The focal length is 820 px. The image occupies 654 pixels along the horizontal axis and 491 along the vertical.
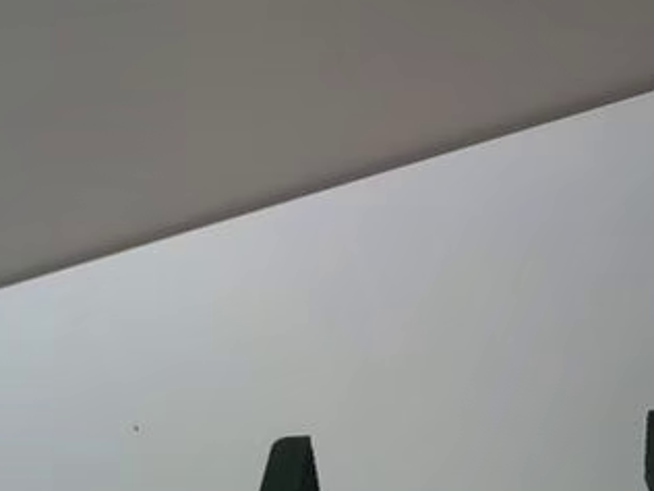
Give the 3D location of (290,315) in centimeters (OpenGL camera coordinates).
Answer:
(-1.8, -3.6, -43.9)

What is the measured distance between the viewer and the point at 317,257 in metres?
0.463

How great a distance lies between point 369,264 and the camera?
453 millimetres

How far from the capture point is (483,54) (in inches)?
18.99

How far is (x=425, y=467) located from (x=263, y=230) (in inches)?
7.07

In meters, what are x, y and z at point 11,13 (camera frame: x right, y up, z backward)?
(-0.151, 0.113, -0.412)

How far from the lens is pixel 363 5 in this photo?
1.463ft

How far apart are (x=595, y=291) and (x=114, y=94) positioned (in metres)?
0.274

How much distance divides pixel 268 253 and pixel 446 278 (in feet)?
0.340

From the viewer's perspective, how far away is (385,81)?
0.480 meters

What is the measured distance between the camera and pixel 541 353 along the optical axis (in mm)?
391

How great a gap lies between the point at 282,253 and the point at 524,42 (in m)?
0.194

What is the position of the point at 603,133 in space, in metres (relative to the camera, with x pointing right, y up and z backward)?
(0.174, 0.070, -0.493)

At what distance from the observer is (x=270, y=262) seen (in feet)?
1.533

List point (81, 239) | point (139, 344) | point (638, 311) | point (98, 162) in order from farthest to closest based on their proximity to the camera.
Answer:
point (81, 239), point (98, 162), point (139, 344), point (638, 311)

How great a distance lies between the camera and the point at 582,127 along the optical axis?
19.66 inches

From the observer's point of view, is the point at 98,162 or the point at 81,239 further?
the point at 81,239

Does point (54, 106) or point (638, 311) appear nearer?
point (638, 311)

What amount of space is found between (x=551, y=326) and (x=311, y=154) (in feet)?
0.605

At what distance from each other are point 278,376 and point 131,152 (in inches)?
6.13

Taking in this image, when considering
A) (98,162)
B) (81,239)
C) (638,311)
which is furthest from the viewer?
(81,239)

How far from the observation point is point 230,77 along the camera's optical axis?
0.458 metres

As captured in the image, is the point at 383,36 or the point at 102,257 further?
the point at 102,257
